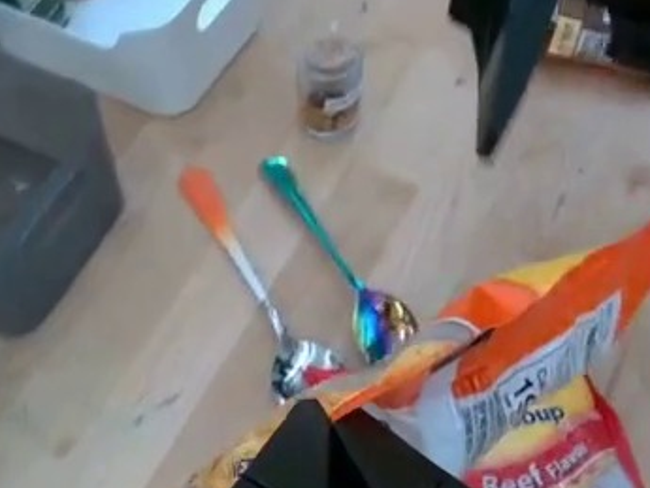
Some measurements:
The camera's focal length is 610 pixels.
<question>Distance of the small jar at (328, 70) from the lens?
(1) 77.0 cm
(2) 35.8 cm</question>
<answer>(2) 35.8 cm</answer>
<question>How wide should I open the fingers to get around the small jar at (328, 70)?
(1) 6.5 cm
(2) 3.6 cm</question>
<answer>(2) 3.6 cm</answer>
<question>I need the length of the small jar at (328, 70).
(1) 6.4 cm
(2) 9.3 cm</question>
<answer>(1) 6.4 cm</answer>
